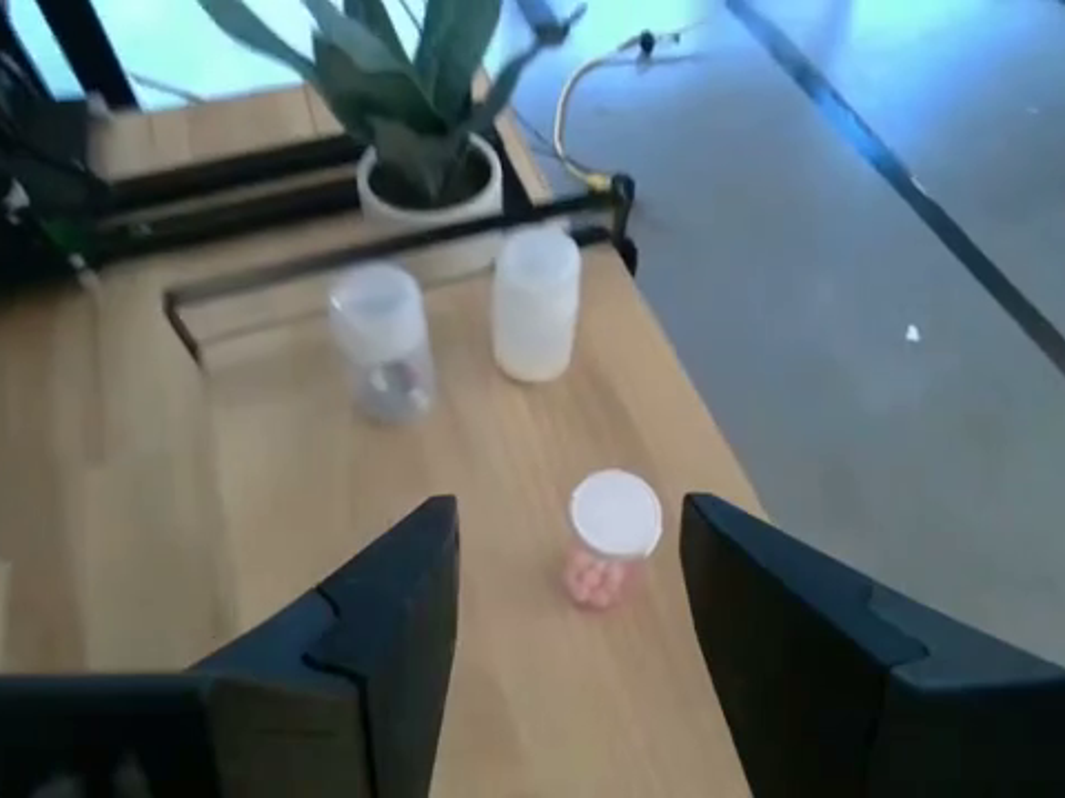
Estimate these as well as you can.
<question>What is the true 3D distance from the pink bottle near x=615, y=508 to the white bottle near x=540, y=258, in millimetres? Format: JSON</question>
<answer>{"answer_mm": 101}</answer>
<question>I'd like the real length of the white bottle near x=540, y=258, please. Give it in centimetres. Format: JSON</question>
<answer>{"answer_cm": 6.4}</answer>
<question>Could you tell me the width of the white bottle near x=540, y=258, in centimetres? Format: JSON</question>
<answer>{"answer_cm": 3.2}</answer>
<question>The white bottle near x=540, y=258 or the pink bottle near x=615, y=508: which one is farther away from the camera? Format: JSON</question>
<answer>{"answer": "white bottle"}</answer>
